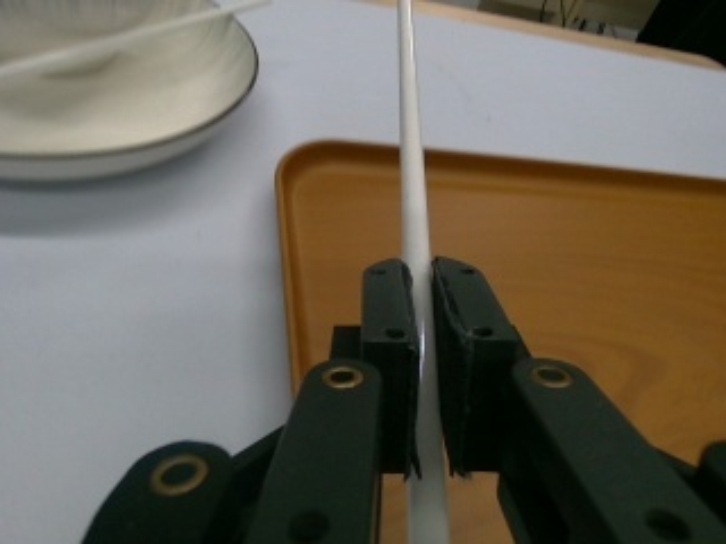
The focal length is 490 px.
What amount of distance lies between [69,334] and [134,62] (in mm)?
151

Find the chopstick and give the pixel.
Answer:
(409, 171)

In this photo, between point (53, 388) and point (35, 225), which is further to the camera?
point (35, 225)

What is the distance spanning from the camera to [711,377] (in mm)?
210

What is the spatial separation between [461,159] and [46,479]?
22.2 cm

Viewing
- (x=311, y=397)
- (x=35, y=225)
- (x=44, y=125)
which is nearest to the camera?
(x=311, y=397)

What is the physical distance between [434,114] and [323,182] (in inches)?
4.47

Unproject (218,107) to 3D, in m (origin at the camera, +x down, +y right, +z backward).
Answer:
(-0.080, -0.070, -0.238)

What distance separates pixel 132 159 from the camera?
183 mm

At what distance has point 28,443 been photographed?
13.8 cm

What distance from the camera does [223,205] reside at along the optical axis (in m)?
0.217

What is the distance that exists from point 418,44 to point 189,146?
0.807ft

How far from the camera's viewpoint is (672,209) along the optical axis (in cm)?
29.7

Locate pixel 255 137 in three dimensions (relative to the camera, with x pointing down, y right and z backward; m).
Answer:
(-0.069, -0.055, -0.254)

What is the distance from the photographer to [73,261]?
18.0cm

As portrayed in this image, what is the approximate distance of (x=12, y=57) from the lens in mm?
207

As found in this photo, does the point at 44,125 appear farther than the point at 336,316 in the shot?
Yes

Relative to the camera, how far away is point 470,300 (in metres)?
0.085
